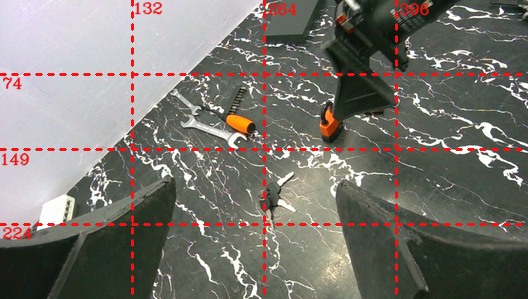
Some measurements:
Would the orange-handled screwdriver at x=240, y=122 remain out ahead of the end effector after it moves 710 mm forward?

No

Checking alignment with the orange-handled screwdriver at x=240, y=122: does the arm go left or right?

Left

